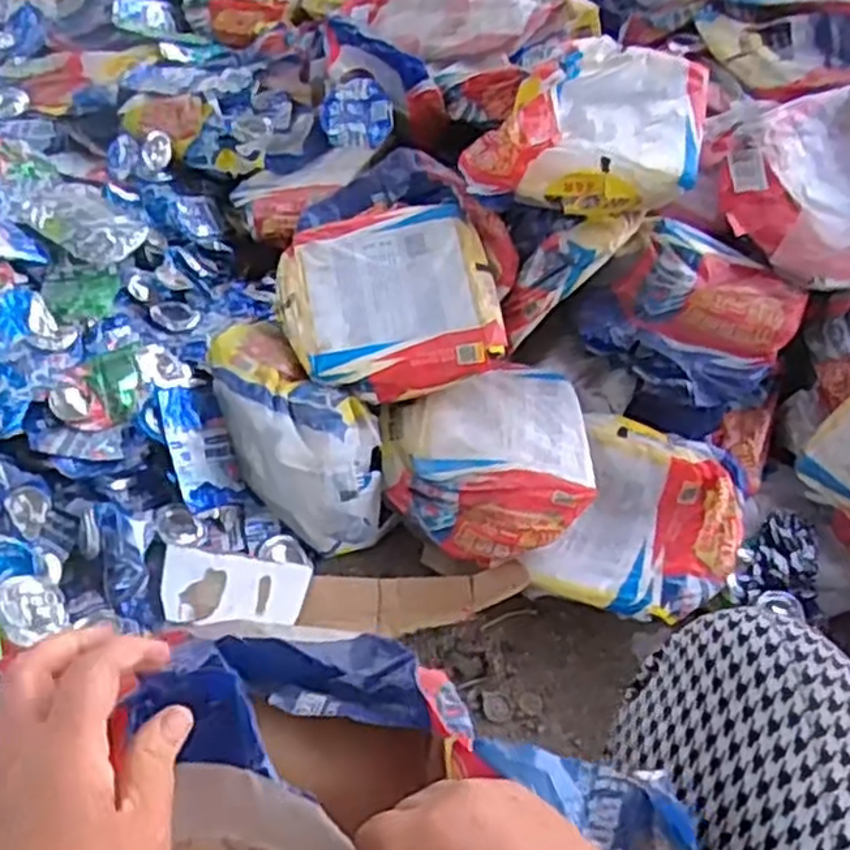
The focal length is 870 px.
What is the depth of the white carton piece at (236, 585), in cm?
97.0
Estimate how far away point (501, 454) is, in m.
0.978
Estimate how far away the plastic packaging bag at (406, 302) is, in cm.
106.1
